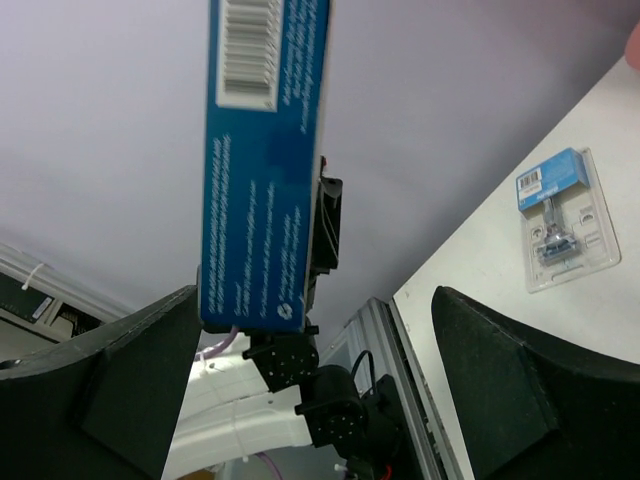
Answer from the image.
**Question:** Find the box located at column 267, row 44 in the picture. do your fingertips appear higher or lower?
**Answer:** lower

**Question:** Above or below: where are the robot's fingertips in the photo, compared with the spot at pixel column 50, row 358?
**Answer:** above

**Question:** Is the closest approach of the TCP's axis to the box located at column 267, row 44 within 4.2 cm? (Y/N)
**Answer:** N

